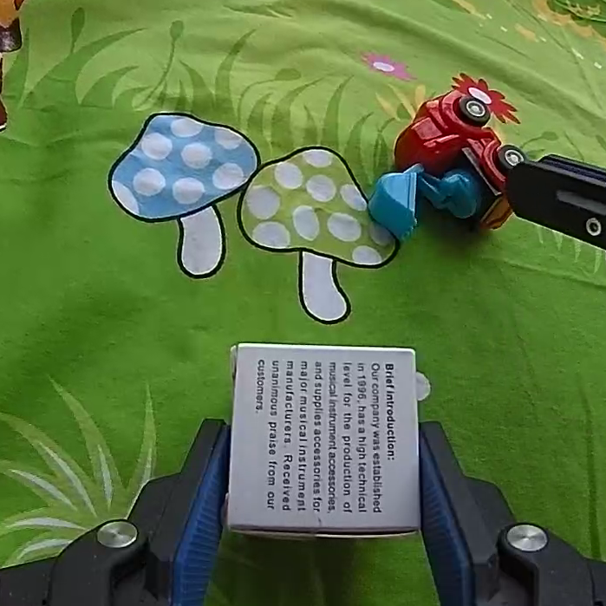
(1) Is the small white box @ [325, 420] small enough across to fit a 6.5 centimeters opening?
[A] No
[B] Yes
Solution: B
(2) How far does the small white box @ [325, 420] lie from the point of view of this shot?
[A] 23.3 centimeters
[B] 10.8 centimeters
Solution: B
